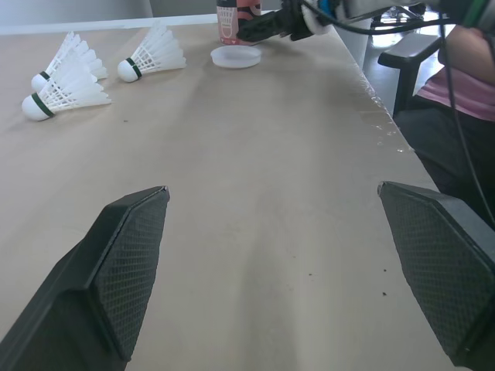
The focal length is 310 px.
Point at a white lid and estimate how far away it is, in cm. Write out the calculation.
Location: (234, 56)
Edge pixels: (212, 57), (261, 57)
Size in pixels = 261 - 212 = 49 px
Actual size: about 6.7 cm
Depth = focal length * actual size / size in pixels = 310 * 6.7 / 49 = 42.4 cm
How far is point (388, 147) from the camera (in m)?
0.252
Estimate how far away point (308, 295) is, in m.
0.154
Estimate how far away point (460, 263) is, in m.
0.063
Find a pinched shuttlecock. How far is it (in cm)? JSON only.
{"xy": [71, 89], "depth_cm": 30.5}
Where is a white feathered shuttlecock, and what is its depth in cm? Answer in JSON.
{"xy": [158, 53], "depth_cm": 37.5}
